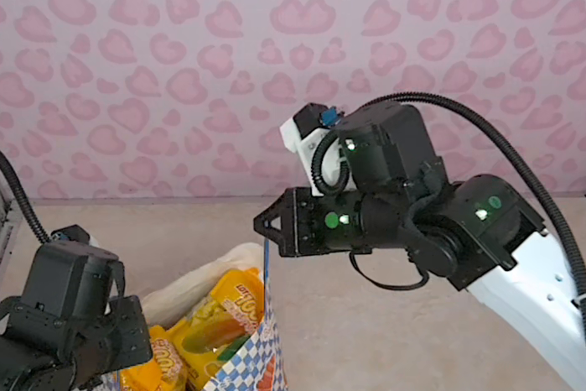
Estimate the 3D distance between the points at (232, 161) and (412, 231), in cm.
73.6
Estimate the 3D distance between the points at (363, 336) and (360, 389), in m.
0.102
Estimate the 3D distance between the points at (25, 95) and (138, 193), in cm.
27.9
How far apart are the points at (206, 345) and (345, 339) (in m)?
0.315
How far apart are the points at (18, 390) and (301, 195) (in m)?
0.294
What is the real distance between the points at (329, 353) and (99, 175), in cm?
56.3
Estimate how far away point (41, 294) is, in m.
0.484
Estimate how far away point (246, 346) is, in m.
0.704
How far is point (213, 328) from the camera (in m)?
0.803
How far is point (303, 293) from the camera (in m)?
1.102
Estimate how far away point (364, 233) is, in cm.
55.7
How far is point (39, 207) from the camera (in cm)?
123.2
